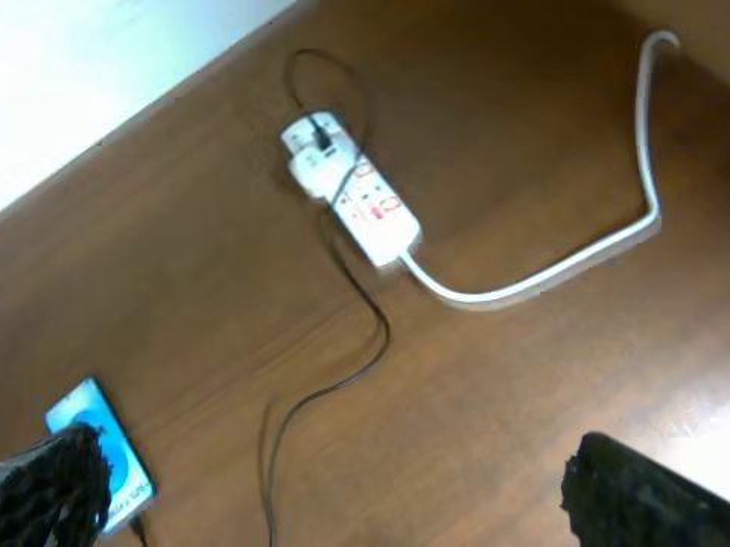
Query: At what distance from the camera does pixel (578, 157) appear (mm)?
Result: The camera is 558 millimeters from pixel (578, 157).
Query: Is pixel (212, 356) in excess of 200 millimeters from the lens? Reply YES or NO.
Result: YES
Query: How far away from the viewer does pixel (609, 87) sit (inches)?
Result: Roughly 22.8 inches from the viewpoint.
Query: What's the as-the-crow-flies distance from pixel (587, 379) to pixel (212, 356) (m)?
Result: Close to 0.393 meters.
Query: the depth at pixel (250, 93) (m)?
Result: Around 0.661 meters.
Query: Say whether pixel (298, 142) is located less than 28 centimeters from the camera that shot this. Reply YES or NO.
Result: NO
